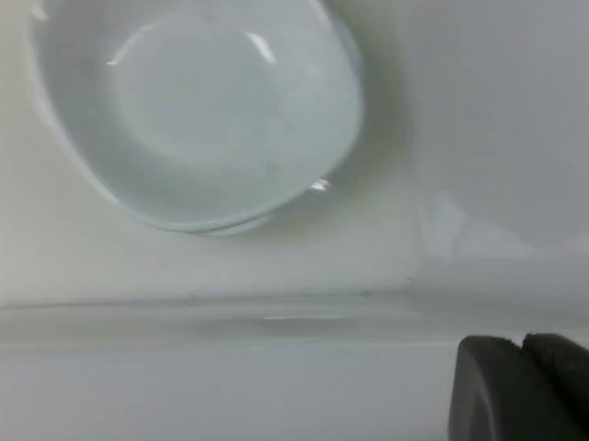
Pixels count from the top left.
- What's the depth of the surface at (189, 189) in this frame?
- 0.284 m
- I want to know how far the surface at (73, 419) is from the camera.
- 0.165 m
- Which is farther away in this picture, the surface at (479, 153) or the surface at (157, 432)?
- the surface at (479, 153)
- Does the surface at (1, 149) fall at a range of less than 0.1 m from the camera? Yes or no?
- no
